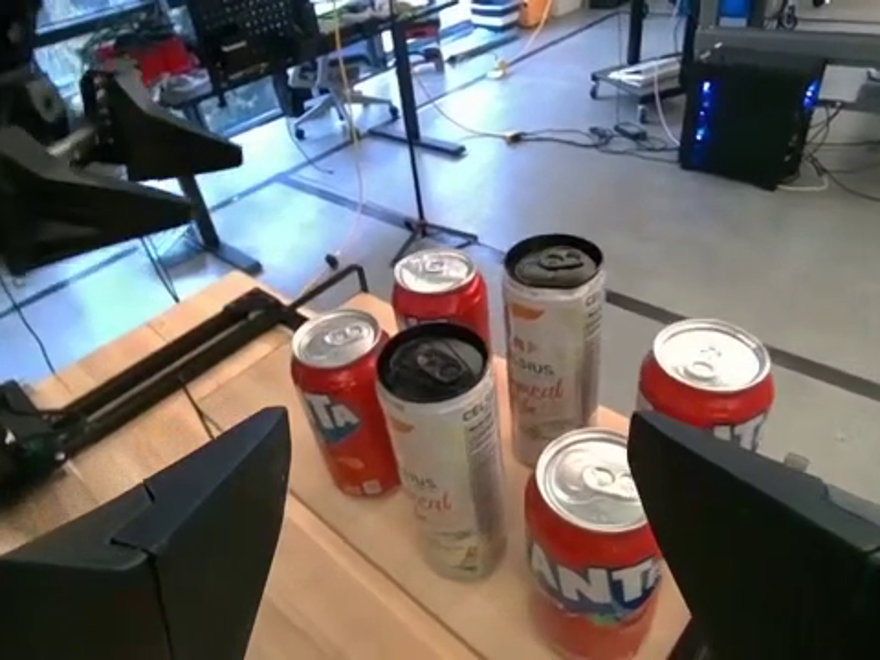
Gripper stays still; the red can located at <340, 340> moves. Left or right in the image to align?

right

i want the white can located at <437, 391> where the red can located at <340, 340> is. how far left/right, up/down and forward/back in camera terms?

0.055 m left; 0.021 m up; 0.093 m forward

